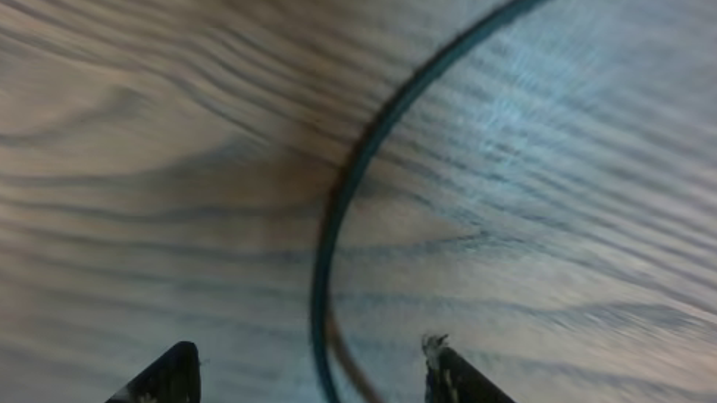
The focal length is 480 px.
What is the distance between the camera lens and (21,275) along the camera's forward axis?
12.1cm

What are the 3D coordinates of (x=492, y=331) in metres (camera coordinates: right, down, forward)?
(0.034, 0.033, 0.125)

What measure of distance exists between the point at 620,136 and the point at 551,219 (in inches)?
0.96

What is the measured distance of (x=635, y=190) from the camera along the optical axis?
117 millimetres

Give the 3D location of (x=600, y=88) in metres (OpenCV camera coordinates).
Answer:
(0.054, -0.026, 0.112)

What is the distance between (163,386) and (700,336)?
12.7cm

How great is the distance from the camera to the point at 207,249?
0.394ft

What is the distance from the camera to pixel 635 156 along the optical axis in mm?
116

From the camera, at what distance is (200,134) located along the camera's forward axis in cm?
11.4

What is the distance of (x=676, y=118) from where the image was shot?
11.4 cm

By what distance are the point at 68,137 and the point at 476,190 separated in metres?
0.102

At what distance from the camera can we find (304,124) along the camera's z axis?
11.4 cm

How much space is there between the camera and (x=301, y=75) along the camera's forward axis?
0.365 ft

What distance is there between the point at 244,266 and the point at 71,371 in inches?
2.38

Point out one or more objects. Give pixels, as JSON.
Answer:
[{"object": "cable", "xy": [353, 184]}]
